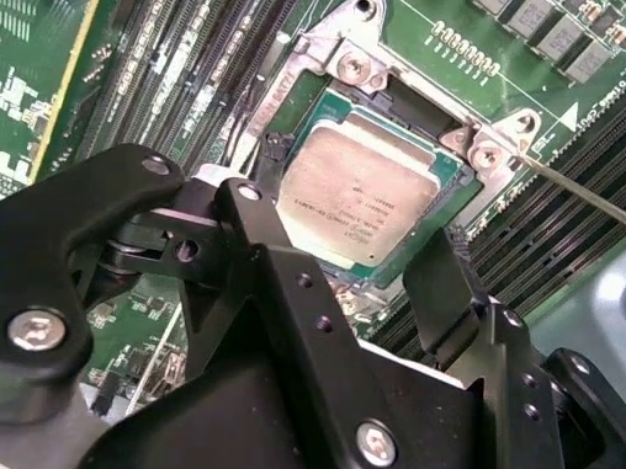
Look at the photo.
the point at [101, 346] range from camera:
19.9 centimeters.
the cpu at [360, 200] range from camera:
14.5 centimeters.
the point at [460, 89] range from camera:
13.2 centimeters.
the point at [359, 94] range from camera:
13.2 centimeters.
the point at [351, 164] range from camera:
13.8 centimeters.
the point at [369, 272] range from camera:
16.4 centimeters.
